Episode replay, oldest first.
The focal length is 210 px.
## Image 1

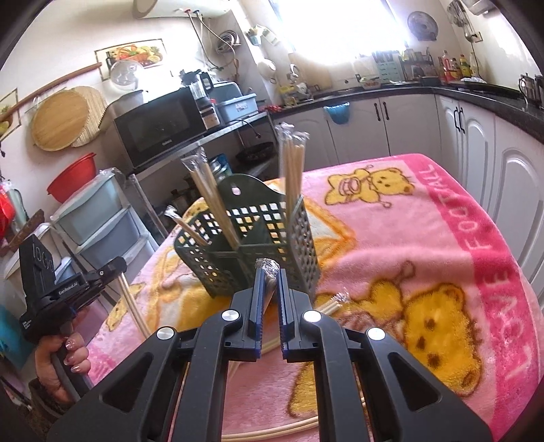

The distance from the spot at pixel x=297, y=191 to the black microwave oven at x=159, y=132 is 835 mm.
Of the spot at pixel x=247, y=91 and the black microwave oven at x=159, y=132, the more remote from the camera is the spot at pixel x=247, y=91.
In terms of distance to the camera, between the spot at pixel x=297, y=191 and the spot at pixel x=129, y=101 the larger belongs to the spot at pixel x=129, y=101.
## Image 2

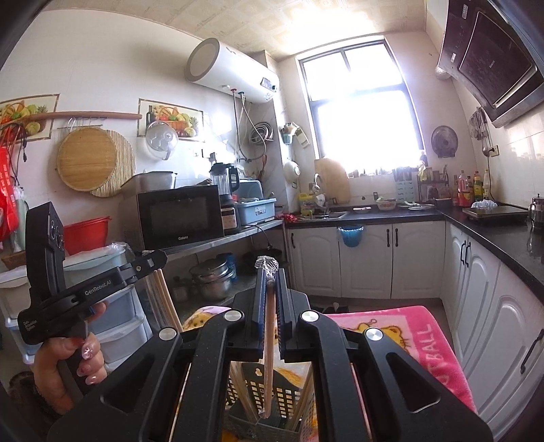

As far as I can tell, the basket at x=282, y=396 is 240 mm from the camera.
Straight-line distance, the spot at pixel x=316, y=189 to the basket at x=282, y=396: 1658 mm.
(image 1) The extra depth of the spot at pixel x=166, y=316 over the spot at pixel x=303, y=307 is 229 mm.
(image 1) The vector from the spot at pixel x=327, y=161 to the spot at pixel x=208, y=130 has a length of 925 mm.
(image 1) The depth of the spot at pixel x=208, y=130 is 1081 mm.
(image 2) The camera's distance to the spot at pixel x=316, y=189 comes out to 1753 mm.
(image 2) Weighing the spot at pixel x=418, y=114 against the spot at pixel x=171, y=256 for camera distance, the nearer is the spot at pixel x=171, y=256.
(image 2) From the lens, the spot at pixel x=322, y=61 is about 1908 mm away.
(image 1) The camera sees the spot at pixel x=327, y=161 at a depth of 1545 mm.
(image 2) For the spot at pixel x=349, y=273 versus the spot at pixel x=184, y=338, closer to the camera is the spot at pixel x=184, y=338.
